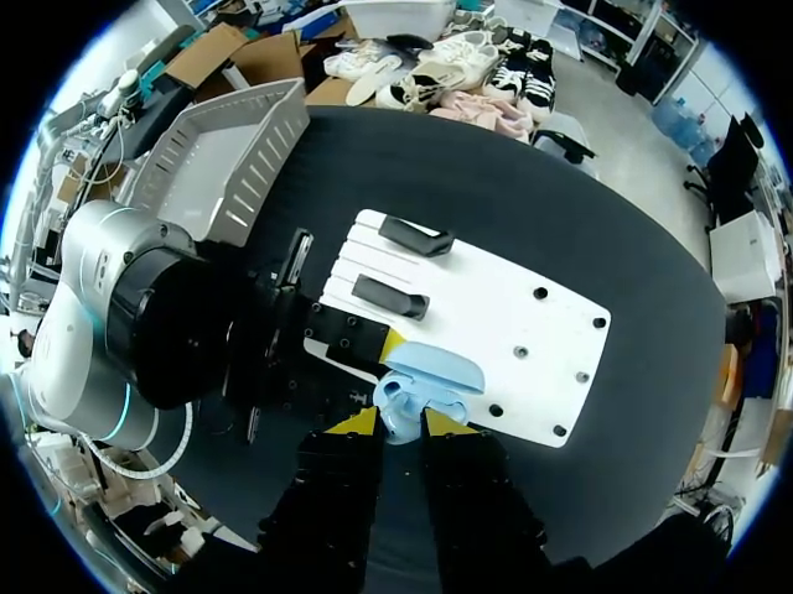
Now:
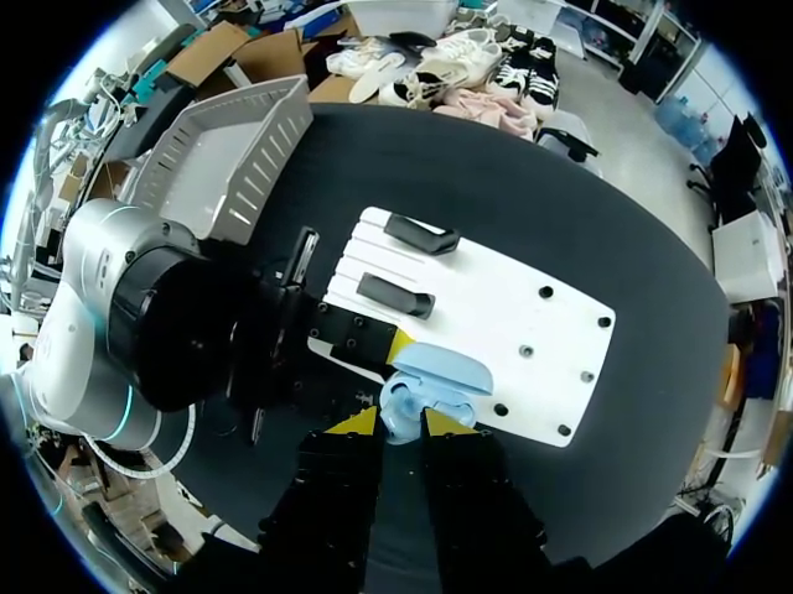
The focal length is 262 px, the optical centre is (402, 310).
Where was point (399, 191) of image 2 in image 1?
[394, 193]
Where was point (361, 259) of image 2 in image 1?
[356, 261]
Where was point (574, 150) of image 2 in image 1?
[570, 152]
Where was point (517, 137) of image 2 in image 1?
[513, 140]
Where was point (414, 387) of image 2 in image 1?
[406, 386]
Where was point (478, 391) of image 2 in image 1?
[470, 390]
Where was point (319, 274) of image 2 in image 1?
[314, 275]
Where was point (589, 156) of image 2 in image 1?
[585, 158]
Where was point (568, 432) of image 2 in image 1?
[563, 433]
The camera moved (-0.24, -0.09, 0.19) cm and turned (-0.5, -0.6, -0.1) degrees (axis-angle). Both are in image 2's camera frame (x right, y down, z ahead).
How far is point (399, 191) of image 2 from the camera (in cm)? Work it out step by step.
In image 1: (394, 193)
Lens distortion: too large to triangulate
Estimated depth ≈ 26.5 cm
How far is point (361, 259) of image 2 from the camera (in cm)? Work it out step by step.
In image 1: (356, 261)
Lens distortion: small
Corrected for the turn = (356, 261) rotated by (0.5, 0.6, 0.1) degrees = (359, 259)
Disparity in x = 359 − 361 = -2 px, too small to triangulate
Estimated depth ≈ 25.3 cm
